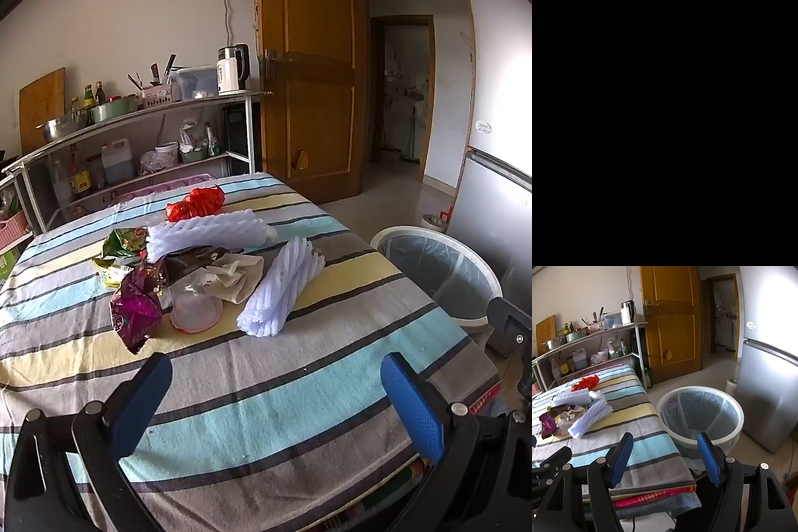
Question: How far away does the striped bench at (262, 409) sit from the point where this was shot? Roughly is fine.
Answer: 145 mm

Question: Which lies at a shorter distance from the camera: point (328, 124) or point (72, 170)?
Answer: point (72, 170)

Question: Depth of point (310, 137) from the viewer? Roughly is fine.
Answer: 1304 mm

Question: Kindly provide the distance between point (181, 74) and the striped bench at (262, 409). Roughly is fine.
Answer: 1323 mm

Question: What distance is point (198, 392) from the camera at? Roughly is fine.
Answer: 156 mm

